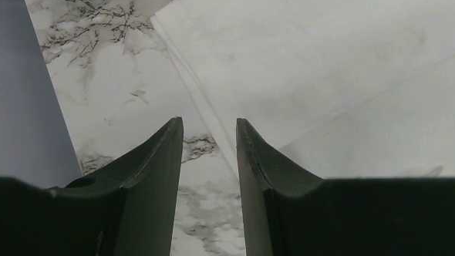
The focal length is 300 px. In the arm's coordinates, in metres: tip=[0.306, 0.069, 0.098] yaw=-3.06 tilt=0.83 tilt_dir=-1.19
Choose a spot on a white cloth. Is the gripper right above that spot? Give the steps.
White cloth: at (342, 6)
Spot straight below the gripper: (244, 103)
Gap right in the picture ≈ 0.066 m
Gap up in the picture ≈ 0.067 m
Picture right, in the arm's axes = (cos(yaw), sin(yaw)) = (cos(-3.06), sin(-3.06)) = (-0.997, -0.082)
Picture up, in the arm's axes = (-sin(yaw), cos(yaw)) = (0.082, -0.997)
Move = gap right · picture right + gap up · picture up = 0.066 · (-0.997, -0.082) + 0.067 · (0.082, -0.997) = (-0.060, -0.072) m
Target = tip + move = (0.306, 0.069) + (-0.060, -0.072) = (0.246, -0.003) m
Distance to move = √((-0.060)² + (-0.072)²) = 0.094 m
Lined up (within 0.02 m)? 0.094 ≥ 0.02, so no
